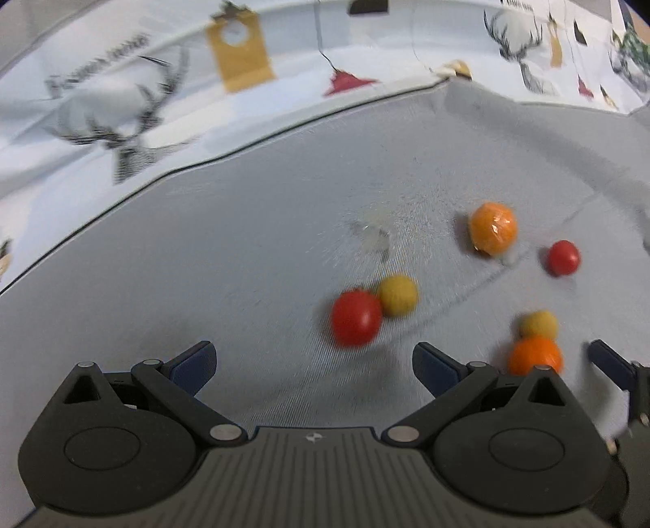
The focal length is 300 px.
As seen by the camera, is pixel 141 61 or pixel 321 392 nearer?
pixel 321 392

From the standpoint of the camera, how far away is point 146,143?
0.899ft

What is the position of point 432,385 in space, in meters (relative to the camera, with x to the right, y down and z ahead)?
(0.049, 0.049, 0.115)

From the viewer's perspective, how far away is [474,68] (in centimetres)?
32.5

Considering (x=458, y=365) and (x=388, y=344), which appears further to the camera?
(x=388, y=344)

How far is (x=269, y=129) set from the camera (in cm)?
26.1

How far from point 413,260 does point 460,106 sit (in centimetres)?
20.5

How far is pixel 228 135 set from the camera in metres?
0.261

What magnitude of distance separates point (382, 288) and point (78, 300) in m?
0.237

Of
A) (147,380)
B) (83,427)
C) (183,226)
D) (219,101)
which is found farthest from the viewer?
(219,101)

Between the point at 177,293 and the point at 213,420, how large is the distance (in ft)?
0.487

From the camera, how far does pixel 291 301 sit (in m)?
0.188

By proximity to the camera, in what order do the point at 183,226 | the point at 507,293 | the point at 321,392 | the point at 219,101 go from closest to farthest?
the point at 321,392
the point at 507,293
the point at 183,226
the point at 219,101

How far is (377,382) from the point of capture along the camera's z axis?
0.164 meters

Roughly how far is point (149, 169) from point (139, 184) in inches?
0.68

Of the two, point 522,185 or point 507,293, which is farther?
point 522,185

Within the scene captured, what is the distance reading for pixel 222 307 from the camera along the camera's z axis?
18.7 cm

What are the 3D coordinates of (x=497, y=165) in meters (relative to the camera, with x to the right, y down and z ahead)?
(0.172, -0.101, 0.239)

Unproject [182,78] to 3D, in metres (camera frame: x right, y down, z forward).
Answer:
(-0.153, -0.219, 0.266)

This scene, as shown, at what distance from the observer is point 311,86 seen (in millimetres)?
292

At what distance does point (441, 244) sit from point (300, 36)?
29.0 cm

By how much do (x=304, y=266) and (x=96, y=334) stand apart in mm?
166

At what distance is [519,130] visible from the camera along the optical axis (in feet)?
0.823
